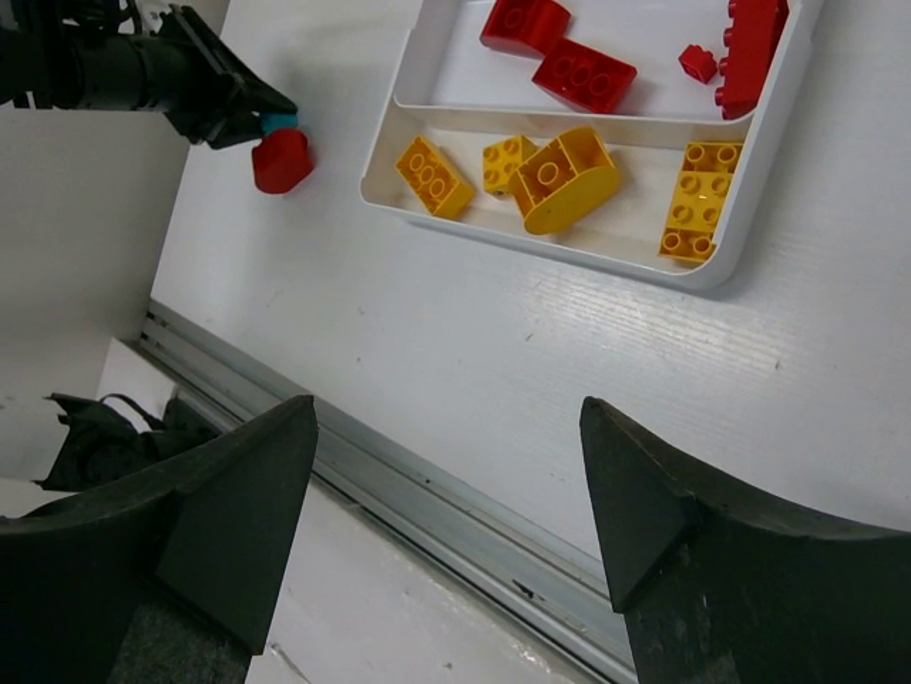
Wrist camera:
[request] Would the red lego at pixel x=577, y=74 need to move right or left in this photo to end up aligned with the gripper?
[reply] Left
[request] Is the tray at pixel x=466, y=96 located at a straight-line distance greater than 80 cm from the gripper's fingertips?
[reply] No
